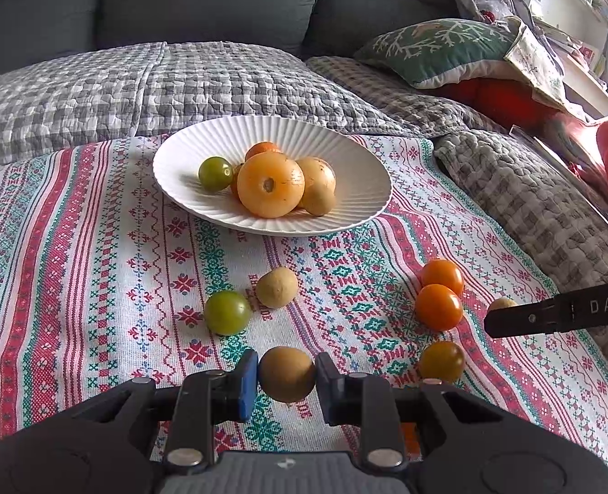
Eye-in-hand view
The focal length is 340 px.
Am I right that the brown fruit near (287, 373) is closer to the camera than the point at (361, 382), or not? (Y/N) N.
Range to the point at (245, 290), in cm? 22.8
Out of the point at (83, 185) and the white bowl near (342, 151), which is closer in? point at (83, 185)
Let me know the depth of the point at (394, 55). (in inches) 23.1
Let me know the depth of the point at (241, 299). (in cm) 19.7
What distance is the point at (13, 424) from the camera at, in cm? 11.3
